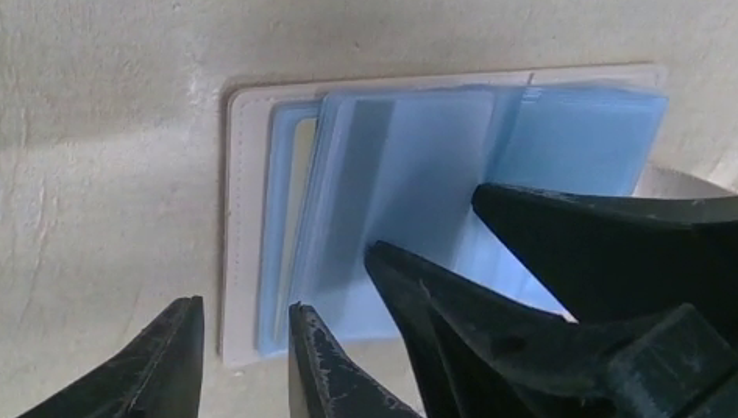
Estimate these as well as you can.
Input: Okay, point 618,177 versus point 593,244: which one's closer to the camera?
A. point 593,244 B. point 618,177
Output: A.
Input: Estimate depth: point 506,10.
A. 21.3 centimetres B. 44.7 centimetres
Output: A.
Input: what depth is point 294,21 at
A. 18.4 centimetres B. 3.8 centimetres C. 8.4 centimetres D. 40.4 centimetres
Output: A.
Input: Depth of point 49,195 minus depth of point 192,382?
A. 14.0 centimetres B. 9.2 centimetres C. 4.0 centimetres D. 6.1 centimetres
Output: D.
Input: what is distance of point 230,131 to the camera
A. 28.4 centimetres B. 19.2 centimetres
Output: B.
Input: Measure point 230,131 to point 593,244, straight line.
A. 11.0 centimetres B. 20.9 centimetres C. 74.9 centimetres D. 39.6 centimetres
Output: A.
